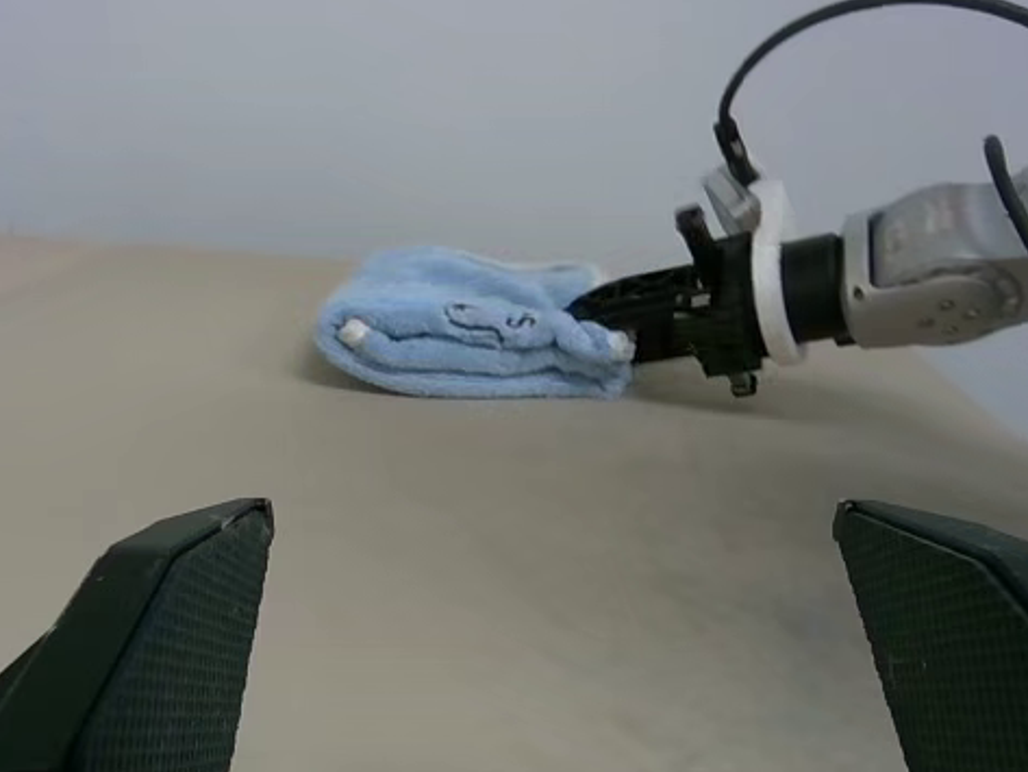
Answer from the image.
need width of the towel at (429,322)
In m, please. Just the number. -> 0.134
